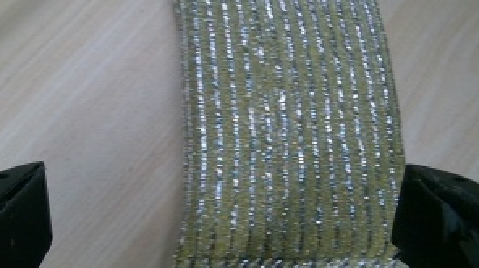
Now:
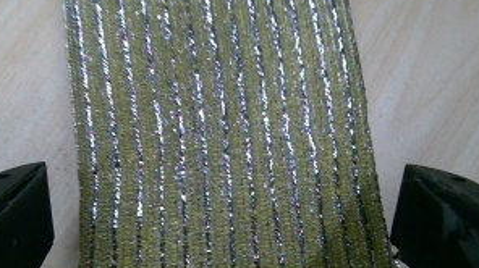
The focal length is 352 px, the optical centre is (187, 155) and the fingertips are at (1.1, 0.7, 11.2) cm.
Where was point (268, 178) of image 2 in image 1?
[328, 167]
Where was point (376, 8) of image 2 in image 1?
[405, 58]
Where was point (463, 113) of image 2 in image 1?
[471, 140]
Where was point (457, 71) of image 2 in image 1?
[466, 109]
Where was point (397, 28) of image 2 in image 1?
[421, 74]
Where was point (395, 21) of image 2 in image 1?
[419, 69]
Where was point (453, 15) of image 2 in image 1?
[463, 68]
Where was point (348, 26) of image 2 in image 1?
[388, 67]
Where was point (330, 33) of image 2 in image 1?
[376, 71]
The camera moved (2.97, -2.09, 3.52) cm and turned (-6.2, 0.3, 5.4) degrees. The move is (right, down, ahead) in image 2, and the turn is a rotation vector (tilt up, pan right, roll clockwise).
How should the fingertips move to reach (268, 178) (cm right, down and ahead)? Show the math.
Match in image 1: (328, 167)
Lens distortion: small
With the camera's turn undone = (328, 167) rotated by (6.2, -0.3, -5.4) degrees = (325, 116)
Shift in y = 116 - 178 = -62 px
Pixels from centre = 116 - 155 = -39 px
Depth = (focal length * move down - pixels from centre * move ahead) / shift = (352 * (-2.09) - (-39) * 3.52) / (-62) = (-735.68 - (-137.28)) / (-62) = -598.4 / (-62) = 9.7 cm
Right of the camera = (x - centre x) * depth / focal length = (268 - 187) * 9.7 / 352 = 2.2 cm
Down from the camera = (y - centre y) * depth / focal length = (178 - 155) * 9.7 / 352 = 0.6 cm
Offset = (right, down, depth) - fingertips = (2.2, 0.6, 9.7) - (1.1, 0.7, 11.2) = (1.1, -0.1, -1.5) cm
Between the fingers? yes
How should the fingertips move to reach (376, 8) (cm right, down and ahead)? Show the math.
Match in image 1: (405, 58)
Lens distortion: small
With the camera's turn undone = (405, 58) rotated by (6.2, -0.3, -5.4) degrees = (399, -5)
Shift in x = 399 - 376 = 23 px
Pixels from centre = 399 - 187 = 212 px
Depth = (focal length * move right - pixels from centre * move ahead) / shift = (352 * 2.97 - 212 * 3.52) / 23 = (1045.44 - 746.24) / 23 = 299.2 / 23 = 13.0 cm
Right of the camera = (x - centre x) * depth / focal length = (376 - 187) * 13.0 / 352 = 7.0 cm
Down from the camera = (y - centre y) * depth / focal length = (8 - 155) * 13.0 / 352 = -5.4 cm
Offset = (right, down, depth) - fingertips = (7.0, -5.4, 13.0) - (1.1, 0.7, 11.2) = (5.9, -6.1, 1.8) cm
Between the fingers? no
